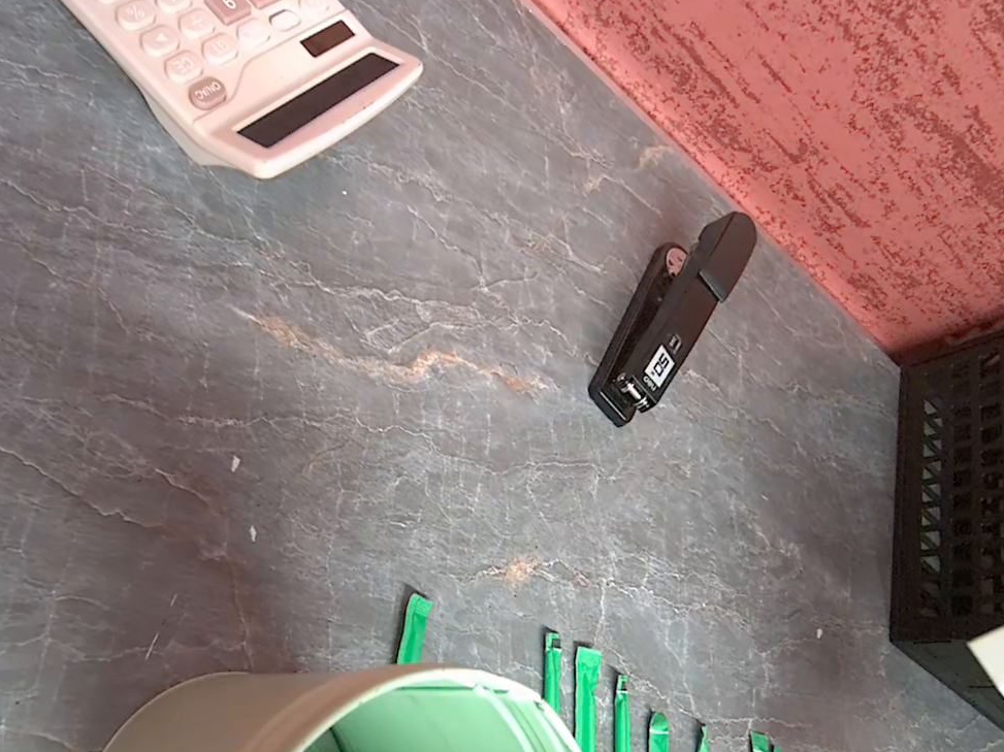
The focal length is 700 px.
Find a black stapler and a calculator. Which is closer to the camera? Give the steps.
Black stapler: at (689, 279), depth: about 42.5 cm
Calculator: at (256, 67), depth: about 31.4 cm
Compare the depths: 31.4 < 42.5
Closer: calculator
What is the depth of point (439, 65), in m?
0.414
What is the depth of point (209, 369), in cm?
30.1
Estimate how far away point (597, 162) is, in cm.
47.3
